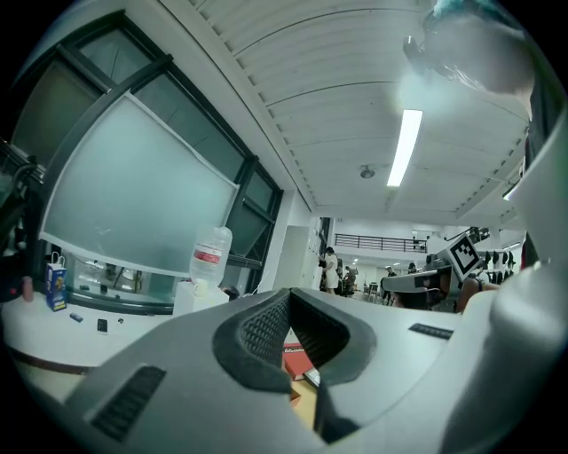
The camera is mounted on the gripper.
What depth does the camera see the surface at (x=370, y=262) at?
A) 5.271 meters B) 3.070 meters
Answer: A) 5.271 meters
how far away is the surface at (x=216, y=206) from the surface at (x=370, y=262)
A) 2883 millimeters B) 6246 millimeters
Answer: B) 6246 millimeters
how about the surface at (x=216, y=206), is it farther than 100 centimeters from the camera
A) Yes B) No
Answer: A) Yes
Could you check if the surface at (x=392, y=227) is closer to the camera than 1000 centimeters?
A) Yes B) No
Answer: A) Yes
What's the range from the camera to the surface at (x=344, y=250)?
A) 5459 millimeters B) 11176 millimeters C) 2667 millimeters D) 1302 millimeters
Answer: A) 5459 millimeters
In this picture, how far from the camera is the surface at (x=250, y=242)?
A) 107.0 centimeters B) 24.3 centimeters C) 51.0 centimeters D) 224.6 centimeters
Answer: D) 224.6 centimeters
